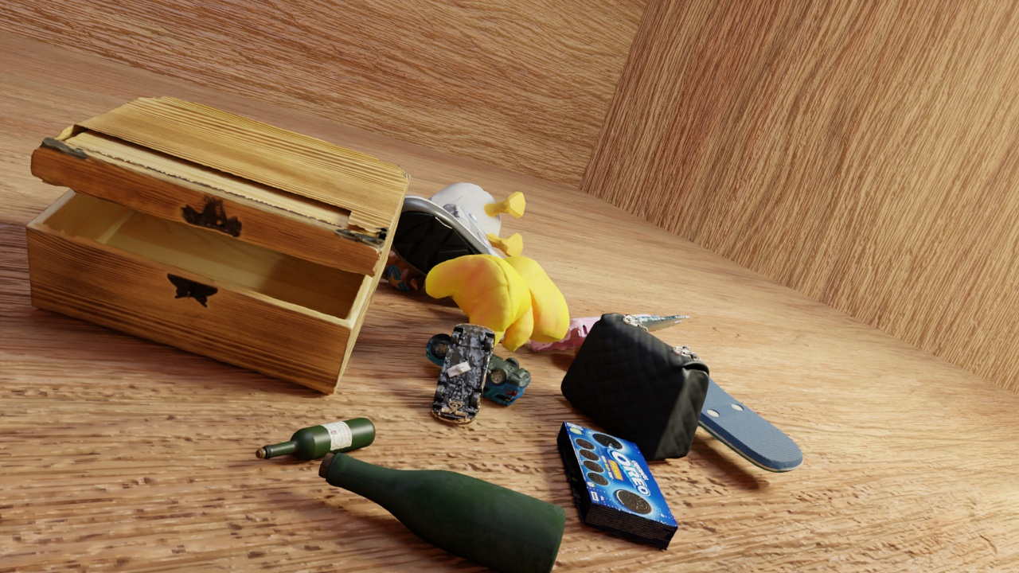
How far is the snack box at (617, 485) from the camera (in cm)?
67.2
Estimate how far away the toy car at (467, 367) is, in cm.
73.7
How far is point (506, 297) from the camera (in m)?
0.81
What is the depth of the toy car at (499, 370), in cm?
79.6
